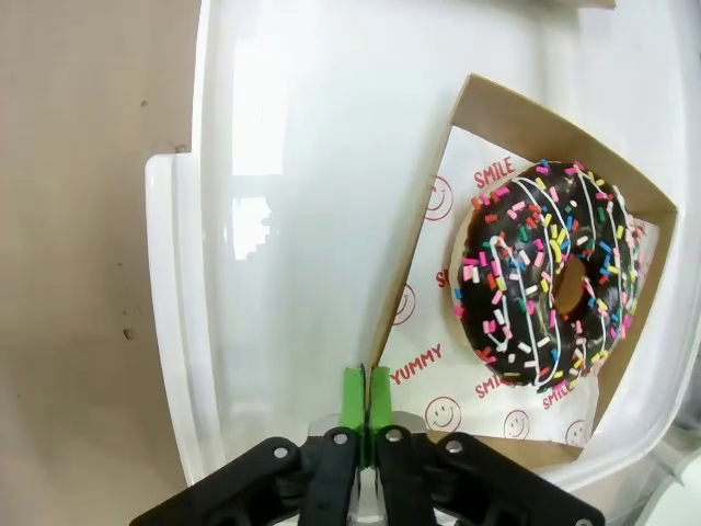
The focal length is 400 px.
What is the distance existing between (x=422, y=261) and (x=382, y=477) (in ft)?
0.298

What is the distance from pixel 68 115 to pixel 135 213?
55 mm

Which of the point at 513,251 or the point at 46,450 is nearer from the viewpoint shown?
the point at 513,251

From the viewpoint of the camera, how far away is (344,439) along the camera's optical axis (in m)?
0.101

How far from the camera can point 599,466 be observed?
19.1cm

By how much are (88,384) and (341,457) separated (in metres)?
0.135

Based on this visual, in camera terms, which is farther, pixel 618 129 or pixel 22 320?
pixel 618 129

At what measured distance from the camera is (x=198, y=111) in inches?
4.62

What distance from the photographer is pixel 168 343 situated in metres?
0.128

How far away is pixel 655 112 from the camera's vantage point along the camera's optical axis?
16.5 cm

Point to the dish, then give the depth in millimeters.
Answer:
[418, 247], 154 millimeters

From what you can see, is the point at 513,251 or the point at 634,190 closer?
the point at 513,251

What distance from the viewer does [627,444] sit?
0.200 meters

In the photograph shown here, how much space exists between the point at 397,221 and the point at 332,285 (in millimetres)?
35

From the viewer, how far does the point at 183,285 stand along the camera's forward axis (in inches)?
4.98

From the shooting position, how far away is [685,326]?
0.188m

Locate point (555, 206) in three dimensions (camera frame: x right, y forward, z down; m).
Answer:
(0.075, 0.130, -0.024)

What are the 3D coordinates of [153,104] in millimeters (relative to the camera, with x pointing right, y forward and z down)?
(-78, 133, -66)
